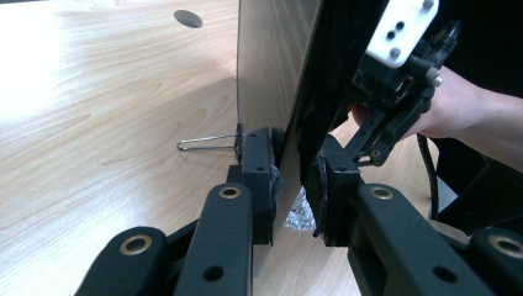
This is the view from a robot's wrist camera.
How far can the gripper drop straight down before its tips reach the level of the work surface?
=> 18.2 cm
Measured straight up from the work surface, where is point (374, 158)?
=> 15.0 cm
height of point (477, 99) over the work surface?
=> 19.1 cm
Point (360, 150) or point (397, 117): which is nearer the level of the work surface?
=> point (360, 150)
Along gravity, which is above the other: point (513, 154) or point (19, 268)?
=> point (513, 154)
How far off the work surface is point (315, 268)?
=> 0.0 cm
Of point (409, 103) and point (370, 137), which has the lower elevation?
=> point (370, 137)
